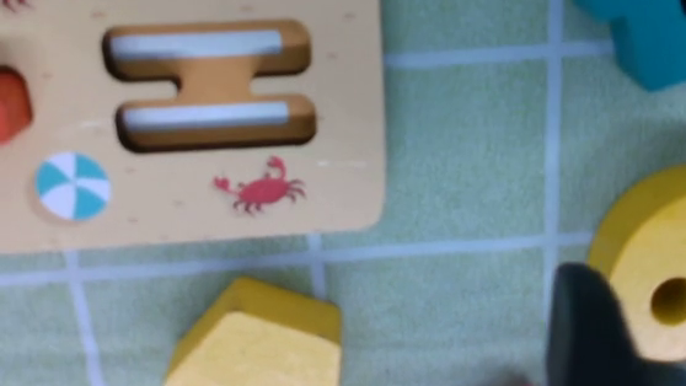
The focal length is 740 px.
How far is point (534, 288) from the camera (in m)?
0.153
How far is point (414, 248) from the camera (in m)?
0.148
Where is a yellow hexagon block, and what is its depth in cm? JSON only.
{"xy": [266, 342], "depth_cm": 14.1}
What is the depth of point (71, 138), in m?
0.131
